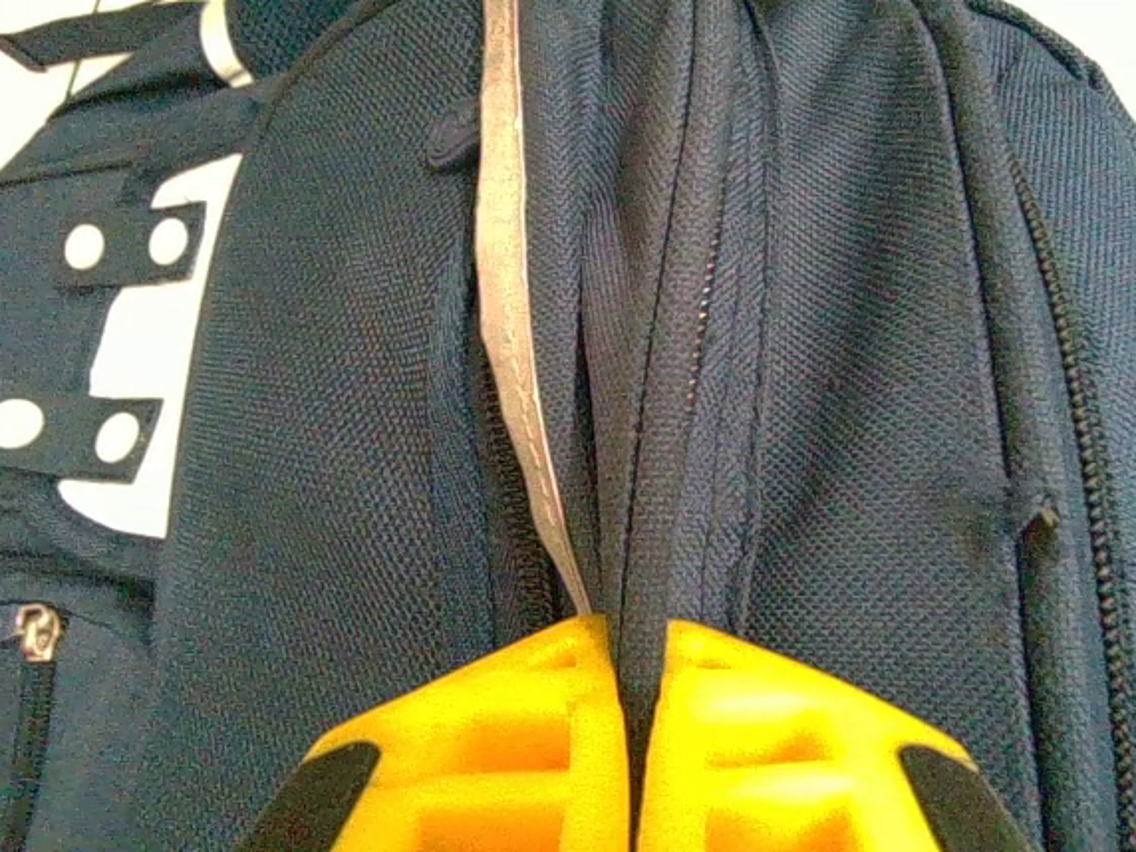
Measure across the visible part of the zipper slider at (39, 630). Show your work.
True span ≈ 1.4 cm
Edges: (39, 604), (39, 662)
Span in pixels = 662 − 604 = 58 px
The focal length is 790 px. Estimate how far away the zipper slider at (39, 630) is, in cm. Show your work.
Distance from the camera = focal length × true span / span in pixels = 790 × 1.4 / 58 = 19.1 cm
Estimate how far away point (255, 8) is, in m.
0.265
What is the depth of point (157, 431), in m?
0.214
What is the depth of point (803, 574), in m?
0.100
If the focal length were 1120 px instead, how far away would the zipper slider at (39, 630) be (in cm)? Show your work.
Distance from the camera = focal length × true span / span in pixels = 1120 × 1.4 / 58 = 27.0 cm
